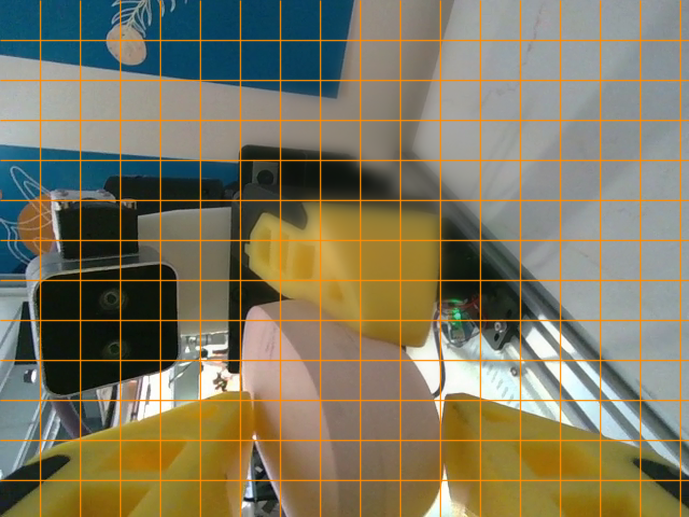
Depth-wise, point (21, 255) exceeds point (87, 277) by 584 millimetres.
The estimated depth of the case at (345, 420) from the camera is 70 millimetres.
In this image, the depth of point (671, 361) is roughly 304 millimetres.
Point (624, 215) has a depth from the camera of 340 millimetres.
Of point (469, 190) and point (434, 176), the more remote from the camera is point (434, 176).
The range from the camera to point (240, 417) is 80 millimetres.
